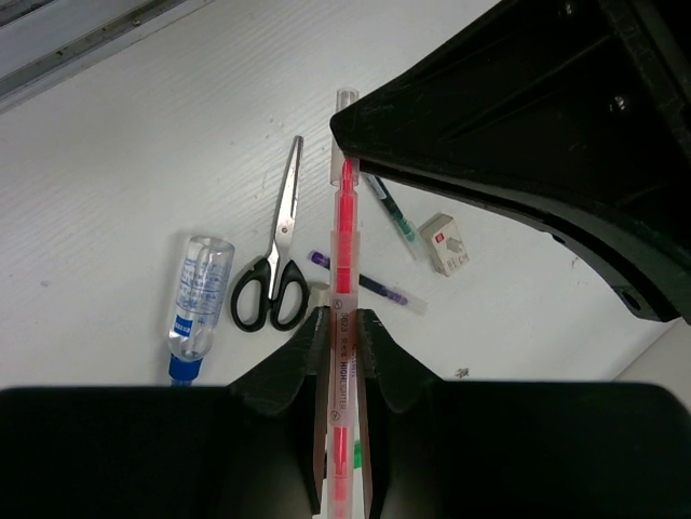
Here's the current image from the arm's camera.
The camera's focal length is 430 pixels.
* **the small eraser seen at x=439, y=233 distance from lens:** 38.7 cm
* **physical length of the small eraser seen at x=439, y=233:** 5.7 cm
